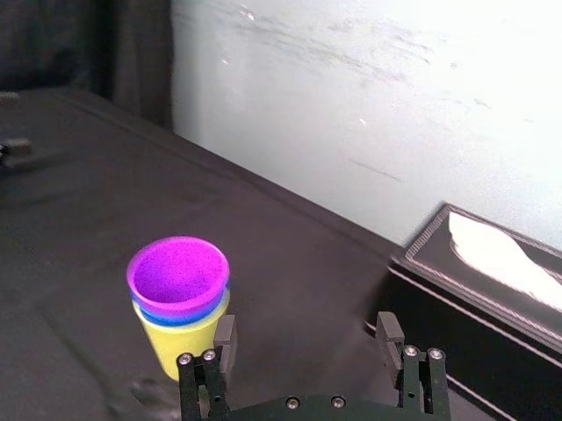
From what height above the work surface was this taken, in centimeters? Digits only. 27.7
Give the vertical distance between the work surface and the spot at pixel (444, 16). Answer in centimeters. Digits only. 24.0
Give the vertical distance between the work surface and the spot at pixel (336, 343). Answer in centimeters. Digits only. 0.0
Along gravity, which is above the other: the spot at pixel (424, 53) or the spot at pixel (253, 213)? spot at pixel (424, 53)
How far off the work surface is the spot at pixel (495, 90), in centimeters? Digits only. 15.7
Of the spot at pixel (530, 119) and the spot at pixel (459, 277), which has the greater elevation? spot at pixel (530, 119)
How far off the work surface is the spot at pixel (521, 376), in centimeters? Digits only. 5.9
